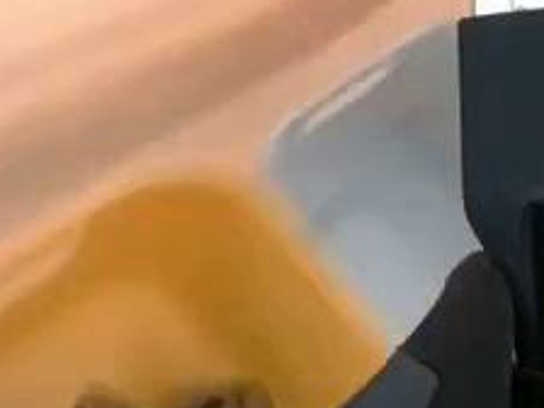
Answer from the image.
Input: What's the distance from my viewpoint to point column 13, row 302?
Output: ~27 centimetres.
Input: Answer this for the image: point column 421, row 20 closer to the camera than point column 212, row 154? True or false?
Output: False.
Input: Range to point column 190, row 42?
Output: ~37 centimetres.
